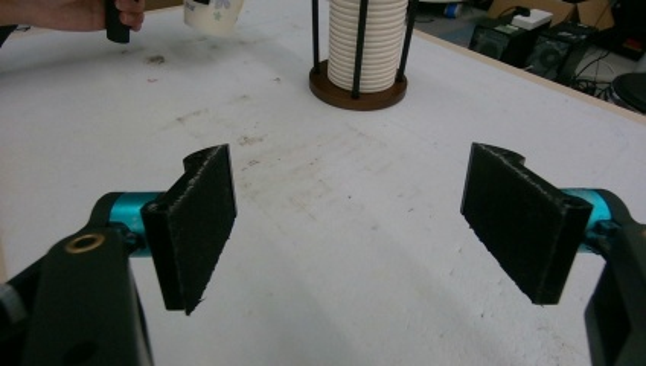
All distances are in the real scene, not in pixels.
What's the distance between the spot at (562,232) and the spot at (398,250)? No need to be exact. Answer: 6 inches.
How much distance separates the camera from the spot at (616,31)? No need to be exact. Answer: 80 inches.
What's the z-distance of the spot at (524,102) from the camera? No need to be exact. Answer: 14 inches.
Which is the more distant of the spot at (398,250) and the spot at (562,232)? Answer: The spot at (398,250).
Need depth of the spot at (267,72) from the camera. No need to be exact. Answer: 15 inches.
I'm trying to figure out how much farther back the spot at (75,101) is than the spot at (61,221). Any idea? No need to be exact. Answer: 4 inches.
